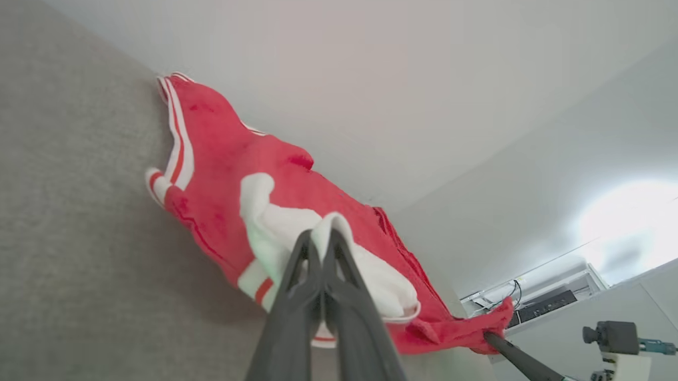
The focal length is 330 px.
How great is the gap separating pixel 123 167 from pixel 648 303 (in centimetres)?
160.4

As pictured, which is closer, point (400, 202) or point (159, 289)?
point (159, 289)

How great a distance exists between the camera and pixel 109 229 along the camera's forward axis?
173mm

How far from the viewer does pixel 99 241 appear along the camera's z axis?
0.164 meters

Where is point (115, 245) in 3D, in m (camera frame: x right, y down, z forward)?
(-0.120, 0.030, 0.170)

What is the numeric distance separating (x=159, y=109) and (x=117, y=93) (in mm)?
33

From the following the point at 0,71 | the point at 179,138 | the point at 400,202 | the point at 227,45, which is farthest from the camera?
the point at 400,202

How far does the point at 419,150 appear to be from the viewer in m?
0.672

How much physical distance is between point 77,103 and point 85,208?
0.087 m

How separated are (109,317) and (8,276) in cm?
4.4

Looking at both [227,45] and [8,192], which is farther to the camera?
[227,45]

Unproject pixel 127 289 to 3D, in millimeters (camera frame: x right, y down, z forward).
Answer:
(-107, 51, 161)

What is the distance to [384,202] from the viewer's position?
775 mm

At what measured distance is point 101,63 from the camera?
252 mm

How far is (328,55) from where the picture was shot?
475mm

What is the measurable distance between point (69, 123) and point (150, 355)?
5.88 inches

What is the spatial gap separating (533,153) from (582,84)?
0.175 m

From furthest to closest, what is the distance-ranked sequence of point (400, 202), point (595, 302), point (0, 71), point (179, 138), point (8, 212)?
point (595, 302) → point (400, 202) → point (179, 138) → point (0, 71) → point (8, 212)

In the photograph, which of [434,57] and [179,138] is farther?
[434,57]

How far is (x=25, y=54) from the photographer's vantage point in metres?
0.200

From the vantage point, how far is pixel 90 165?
7.36 inches

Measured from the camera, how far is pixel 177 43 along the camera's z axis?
0.408 metres

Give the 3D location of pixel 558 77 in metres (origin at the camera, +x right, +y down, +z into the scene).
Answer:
(0.402, -0.207, 0.618)
